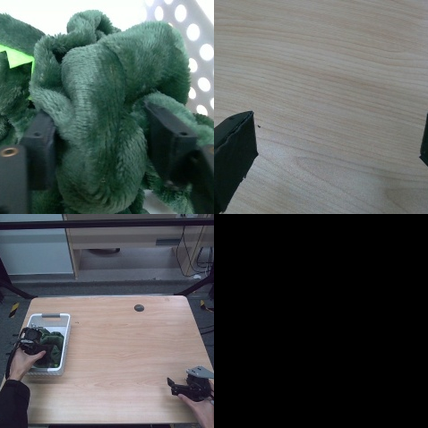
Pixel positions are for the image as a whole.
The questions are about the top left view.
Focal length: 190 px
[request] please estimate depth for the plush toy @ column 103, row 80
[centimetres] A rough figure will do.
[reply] 7 centimetres
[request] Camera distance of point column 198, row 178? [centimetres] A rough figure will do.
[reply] 7 centimetres
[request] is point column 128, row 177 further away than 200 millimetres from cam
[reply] nope
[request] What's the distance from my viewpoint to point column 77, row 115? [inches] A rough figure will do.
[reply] 3 inches
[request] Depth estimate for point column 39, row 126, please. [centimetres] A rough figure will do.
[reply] 7 centimetres
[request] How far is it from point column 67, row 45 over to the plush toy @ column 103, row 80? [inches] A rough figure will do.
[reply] 1 inch
